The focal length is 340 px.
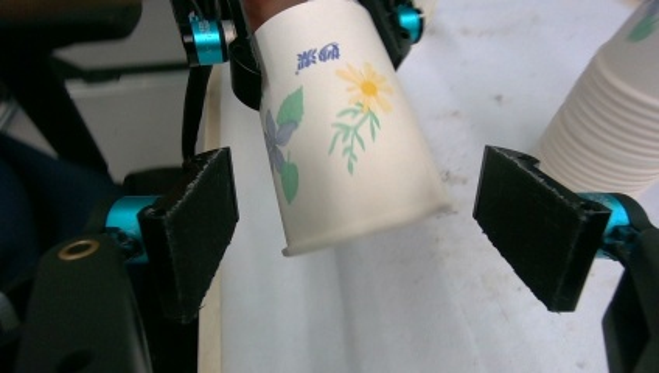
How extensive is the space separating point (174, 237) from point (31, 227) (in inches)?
10.77

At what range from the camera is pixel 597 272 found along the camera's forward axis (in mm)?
213

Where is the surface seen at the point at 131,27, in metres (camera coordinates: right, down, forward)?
(-0.213, -0.171, 0.360)

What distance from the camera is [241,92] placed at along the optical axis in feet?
0.43

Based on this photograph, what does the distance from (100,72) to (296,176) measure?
5.537ft

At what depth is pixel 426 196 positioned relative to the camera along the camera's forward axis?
107 mm

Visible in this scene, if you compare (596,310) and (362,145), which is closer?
(362,145)

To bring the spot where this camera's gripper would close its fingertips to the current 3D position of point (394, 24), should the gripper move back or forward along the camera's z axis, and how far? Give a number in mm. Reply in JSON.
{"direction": "forward", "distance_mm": 30}

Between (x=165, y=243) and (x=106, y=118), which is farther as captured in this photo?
(x=106, y=118)

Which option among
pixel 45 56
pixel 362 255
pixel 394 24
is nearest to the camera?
pixel 394 24

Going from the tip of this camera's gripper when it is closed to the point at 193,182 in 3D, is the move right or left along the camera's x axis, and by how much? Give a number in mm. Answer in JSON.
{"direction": "left", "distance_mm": 43}

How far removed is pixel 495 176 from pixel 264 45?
0.303 ft

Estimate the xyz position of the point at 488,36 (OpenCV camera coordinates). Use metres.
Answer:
(0.183, -0.171, 0.384)

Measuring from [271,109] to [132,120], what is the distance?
1.38 meters

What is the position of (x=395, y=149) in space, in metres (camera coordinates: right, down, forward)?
(0.022, -0.012, 0.110)

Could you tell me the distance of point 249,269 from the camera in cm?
22.0

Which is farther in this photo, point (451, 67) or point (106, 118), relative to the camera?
point (106, 118)

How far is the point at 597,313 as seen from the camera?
0.20 metres

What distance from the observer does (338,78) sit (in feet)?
0.38

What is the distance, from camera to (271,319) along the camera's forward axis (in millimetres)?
200

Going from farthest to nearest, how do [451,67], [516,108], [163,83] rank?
[163,83], [451,67], [516,108]

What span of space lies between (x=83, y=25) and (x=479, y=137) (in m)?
0.40

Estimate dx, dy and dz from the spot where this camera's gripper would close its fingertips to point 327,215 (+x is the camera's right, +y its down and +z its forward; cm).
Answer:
(-0.9, 0.3, -0.5)

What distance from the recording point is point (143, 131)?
1.24m

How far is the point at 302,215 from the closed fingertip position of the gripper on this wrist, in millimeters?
18

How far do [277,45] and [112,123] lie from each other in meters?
1.41

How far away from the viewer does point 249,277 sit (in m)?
0.22
